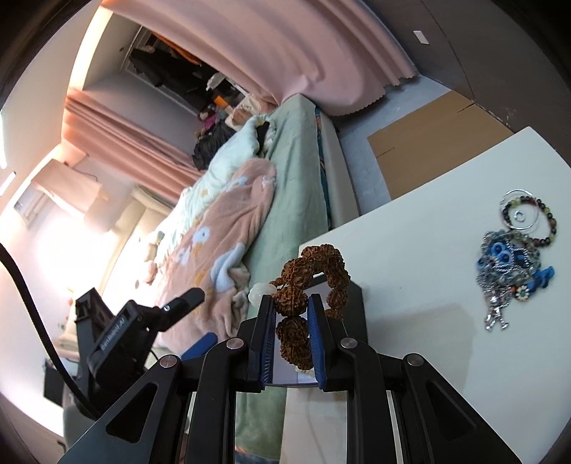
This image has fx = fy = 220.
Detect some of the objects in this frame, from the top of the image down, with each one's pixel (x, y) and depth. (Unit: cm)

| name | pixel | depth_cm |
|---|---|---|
| cardboard sheet | [433, 140] | 75.0 |
| bed | [313, 193] | 54.1 |
| pink blanket | [208, 257] | 48.7 |

